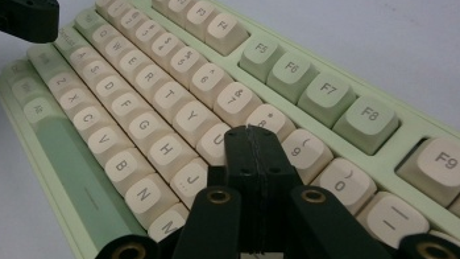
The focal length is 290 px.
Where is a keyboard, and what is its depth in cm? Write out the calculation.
Pixel: (164, 70)
Edge pixels: (10, 119), (443, 124)
Apparent size = sqrt((443 - 10)^2 + (124 - 119)^2) = 433 px
Real size: about 22.0 cm
Distance from the camera = focal length * real size / apparent size = 290 * 22.0 / 433 = 14.7 cm
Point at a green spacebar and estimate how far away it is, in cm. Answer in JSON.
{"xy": [108, 220], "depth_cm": 11.6}
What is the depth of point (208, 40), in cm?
15.6
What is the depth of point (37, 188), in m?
0.166
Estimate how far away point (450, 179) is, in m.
0.092
